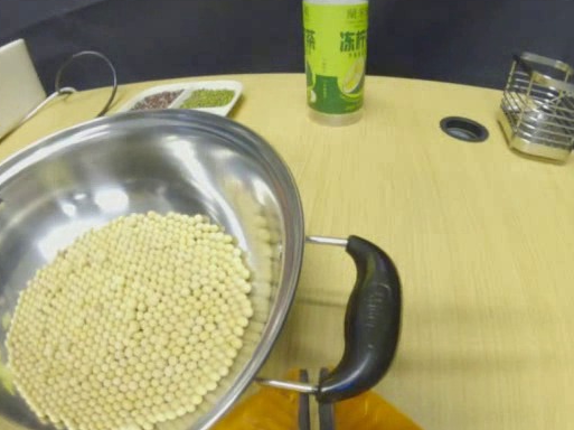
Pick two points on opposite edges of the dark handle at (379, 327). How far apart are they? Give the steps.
Real size ≈ 2.0 cm
Opposite edges: (345, 320), (399, 331)
Size in pixels = √((399 - 345)² + (331 - 320)²) = 55 px
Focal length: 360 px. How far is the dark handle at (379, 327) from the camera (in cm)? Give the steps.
Distance = focal length · real size / size in pixels = 360 · 2.0 / 55 = 13.1 cm
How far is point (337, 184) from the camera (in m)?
0.297
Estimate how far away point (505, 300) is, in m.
0.202
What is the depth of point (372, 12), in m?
0.491
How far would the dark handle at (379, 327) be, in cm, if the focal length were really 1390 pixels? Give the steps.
Distance = focal length · real size / size in pixels = 1390 · 2.0 / 55 = 50.5 cm
